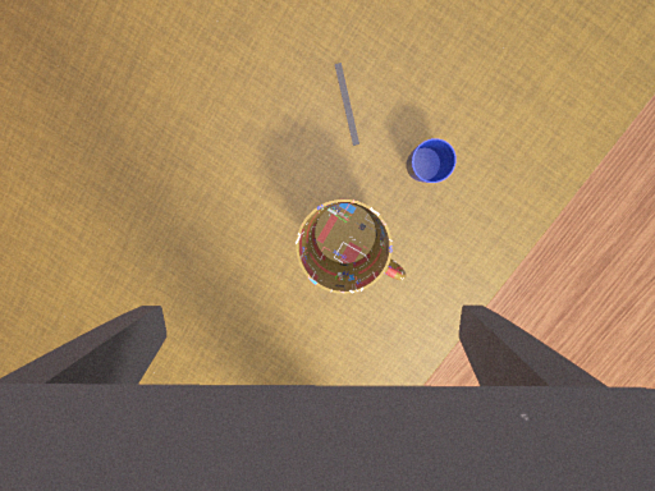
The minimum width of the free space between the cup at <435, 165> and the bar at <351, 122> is 63 millimetres.
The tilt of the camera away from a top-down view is 10 degrees.
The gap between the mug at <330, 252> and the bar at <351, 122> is 70 millimetres.
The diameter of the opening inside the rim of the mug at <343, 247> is 91 millimetres.
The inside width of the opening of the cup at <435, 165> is 45 millimetres.
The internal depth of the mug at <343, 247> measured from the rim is 106 millimetres.
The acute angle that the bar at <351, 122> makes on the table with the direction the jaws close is 77 degrees.
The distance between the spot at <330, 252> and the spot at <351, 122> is 167 millimetres.
